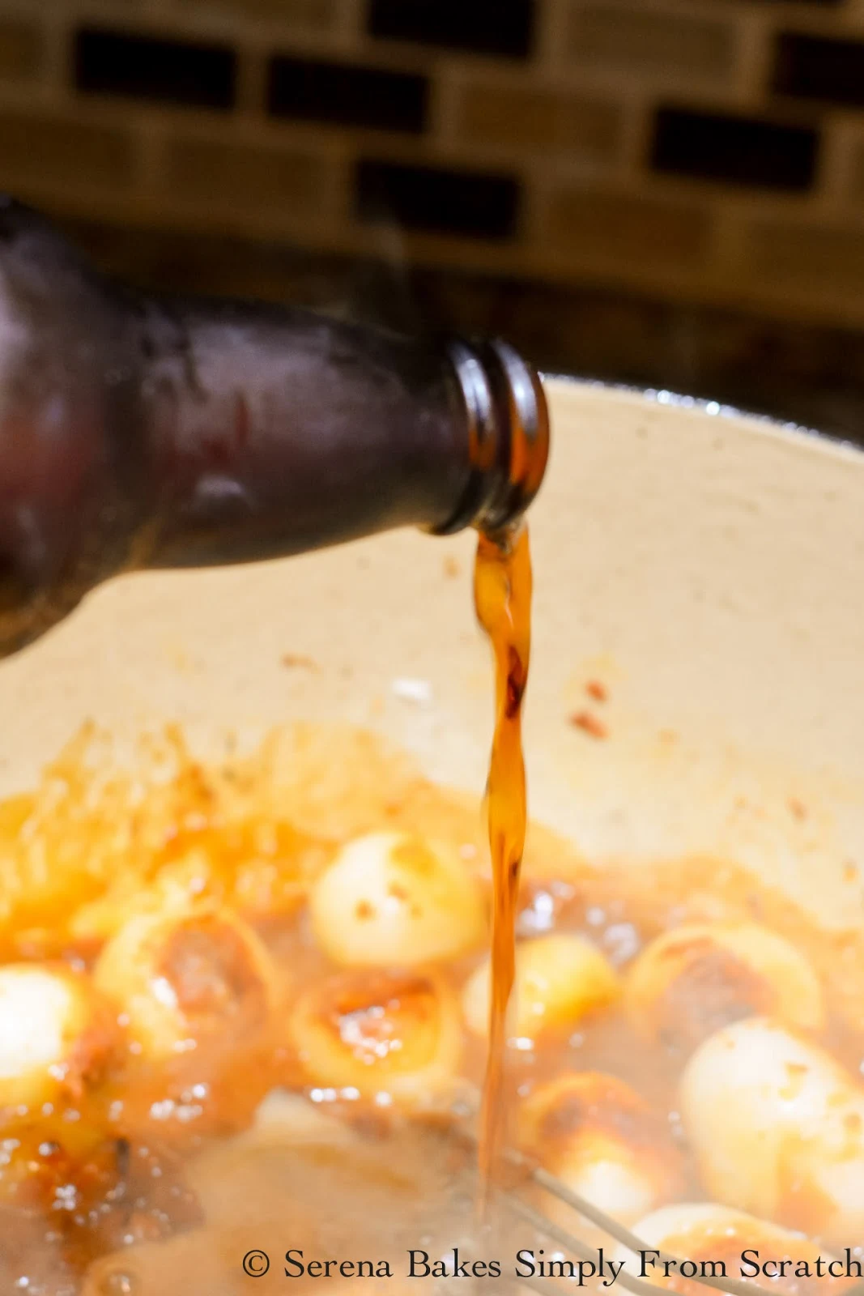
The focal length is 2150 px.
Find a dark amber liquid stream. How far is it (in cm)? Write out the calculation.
Location: (505, 800)
Edge pixels: (485, 1199), (505, 535)
Size in the image = √((505 − 485)² + (1199 − 535)²) = 664 px
Actual size ≈ 10.5 cm
Distance from the camera = focal length × actual size ÷ size in the image = 2150 × 10.5 ÷ 664 = 34.0 cm
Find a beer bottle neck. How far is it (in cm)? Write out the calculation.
Location: (324, 432)
Edge pixels: (145, 424), (546, 440)
Size in the image = √((546 − 145)² + (440 − 424)²) = 401 px
Actual size ≈ 5.1 cm
Distance from the camera = focal length × actual size ÷ size in the image = 2150 × 5.1 ÷ 401 = 27.3 cm
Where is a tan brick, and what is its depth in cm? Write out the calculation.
Location: (538, 120)
Edge pixels: (456, 109), (619, 129)
Size in the image = √((619 − 456)² + (129 − 109)²) = 164 px
Actual size ≈ 3.9 cm
Distance from the camera = focal length × actual size ÷ size in the image = 2150 × 3.9 ÷ 164 = 51.1 cm
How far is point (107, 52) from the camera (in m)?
0.508
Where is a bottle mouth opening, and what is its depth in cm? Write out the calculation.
Location: (500, 434)
Edge pixels: (498, 533), (500, 341)
Size in the image = √((500 − 498)² + (533 − 341)²) = 192 px
Actual size ≈ 2.5 cm
Distance from the camera = focal length × actual size ÷ size in the image = 2150 × 2.5 ÷ 192 = 28.0 cm
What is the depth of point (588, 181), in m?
0.526
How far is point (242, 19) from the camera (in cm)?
50.2
